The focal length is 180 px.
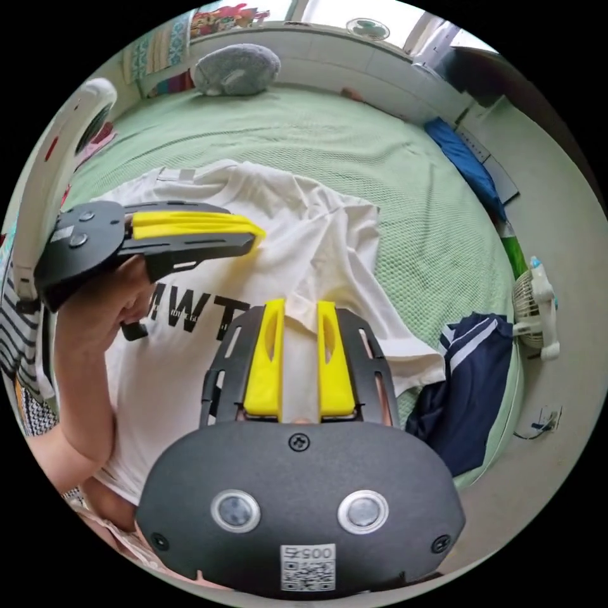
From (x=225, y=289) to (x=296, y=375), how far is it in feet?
0.439

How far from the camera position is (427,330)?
243mm

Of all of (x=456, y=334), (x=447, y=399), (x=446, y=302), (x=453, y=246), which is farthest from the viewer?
(x=453, y=246)

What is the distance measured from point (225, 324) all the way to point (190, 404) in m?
0.109

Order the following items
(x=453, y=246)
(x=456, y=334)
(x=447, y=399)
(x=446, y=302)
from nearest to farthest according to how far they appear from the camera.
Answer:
(x=447, y=399)
(x=456, y=334)
(x=446, y=302)
(x=453, y=246)

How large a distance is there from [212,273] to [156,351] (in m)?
0.127

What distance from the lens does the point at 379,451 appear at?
41 mm

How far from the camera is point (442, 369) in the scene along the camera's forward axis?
193mm

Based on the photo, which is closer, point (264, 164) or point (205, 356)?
point (205, 356)

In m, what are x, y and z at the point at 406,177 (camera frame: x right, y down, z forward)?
(0.273, -0.355, 0.357)

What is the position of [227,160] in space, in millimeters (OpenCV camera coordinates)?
(-139, -263, 233)

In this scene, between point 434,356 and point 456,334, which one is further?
point 456,334

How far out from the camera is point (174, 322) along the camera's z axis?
187 millimetres

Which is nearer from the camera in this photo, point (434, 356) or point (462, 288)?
point (434, 356)

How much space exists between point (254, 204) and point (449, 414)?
414mm

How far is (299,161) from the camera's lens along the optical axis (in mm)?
290

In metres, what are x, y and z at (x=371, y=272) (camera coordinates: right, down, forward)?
(0.090, -0.049, 0.230)

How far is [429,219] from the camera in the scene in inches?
12.63

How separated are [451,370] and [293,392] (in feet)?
0.696

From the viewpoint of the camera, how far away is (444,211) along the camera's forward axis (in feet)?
1.161

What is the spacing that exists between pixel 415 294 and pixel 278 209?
0.823 feet

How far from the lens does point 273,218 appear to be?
24.2 centimetres

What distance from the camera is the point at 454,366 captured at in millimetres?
180
